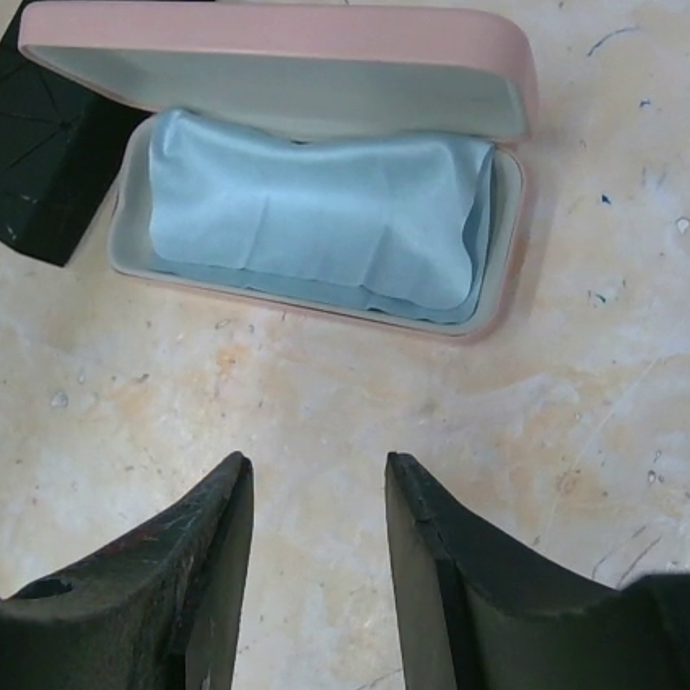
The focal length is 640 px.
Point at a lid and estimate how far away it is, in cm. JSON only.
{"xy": [293, 70], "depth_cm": 17.6}
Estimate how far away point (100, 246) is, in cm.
28.2
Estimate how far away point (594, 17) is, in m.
0.23
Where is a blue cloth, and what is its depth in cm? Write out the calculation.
Location: (358, 225)
Opposite edges: (310, 299), (324, 142)
Size in pixels = √((324 − 310)² + (299 − 142)²) = 158 px
Physical size ≈ 5.6 cm
Distance = focal length × physical size / size in pixels = 640 × 5.6 / 158 = 22.7 cm
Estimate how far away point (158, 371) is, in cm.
26.5
